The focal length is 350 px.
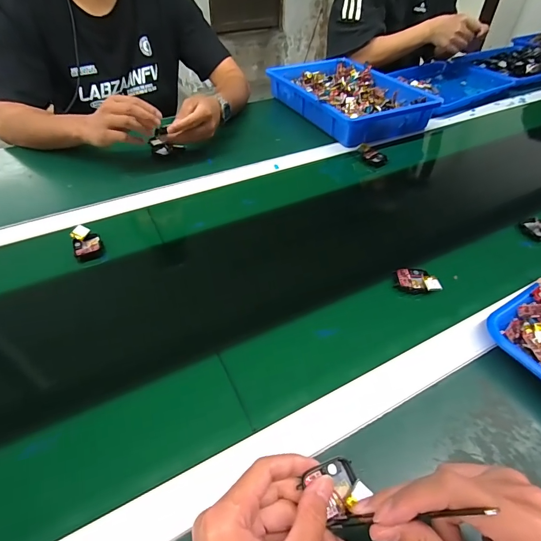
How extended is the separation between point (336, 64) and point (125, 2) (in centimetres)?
51.7

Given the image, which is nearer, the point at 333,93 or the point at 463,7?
the point at 333,93

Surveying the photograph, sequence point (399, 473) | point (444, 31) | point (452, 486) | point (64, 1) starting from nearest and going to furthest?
point (452, 486)
point (399, 473)
point (64, 1)
point (444, 31)

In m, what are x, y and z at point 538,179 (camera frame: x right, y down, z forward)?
(1.110, -0.376, 1.442)

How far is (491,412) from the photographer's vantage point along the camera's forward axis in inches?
13.42

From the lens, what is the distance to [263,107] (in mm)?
864

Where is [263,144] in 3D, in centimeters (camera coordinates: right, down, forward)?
(-1.4, -26.3, 72.4)

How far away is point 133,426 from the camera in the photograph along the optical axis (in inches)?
14.22

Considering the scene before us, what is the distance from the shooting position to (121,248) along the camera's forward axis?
0.50m

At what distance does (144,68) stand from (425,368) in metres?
0.87

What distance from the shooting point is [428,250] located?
4.623 ft

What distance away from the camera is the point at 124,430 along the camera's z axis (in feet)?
1.18

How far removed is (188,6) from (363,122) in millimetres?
517

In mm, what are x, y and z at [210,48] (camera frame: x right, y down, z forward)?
(-149, -552, 866)

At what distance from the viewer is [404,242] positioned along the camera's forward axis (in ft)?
4.68

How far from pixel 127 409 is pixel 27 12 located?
803 mm

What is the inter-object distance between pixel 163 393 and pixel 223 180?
1.244ft

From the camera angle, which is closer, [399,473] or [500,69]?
[399,473]

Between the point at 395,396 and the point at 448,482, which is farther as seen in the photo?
the point at 395,396

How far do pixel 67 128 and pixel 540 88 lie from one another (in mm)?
1170

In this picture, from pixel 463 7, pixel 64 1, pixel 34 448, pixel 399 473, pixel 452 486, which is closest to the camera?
pixel 452 486

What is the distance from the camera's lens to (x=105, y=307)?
0.82 m

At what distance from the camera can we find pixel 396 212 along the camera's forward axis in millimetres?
1417
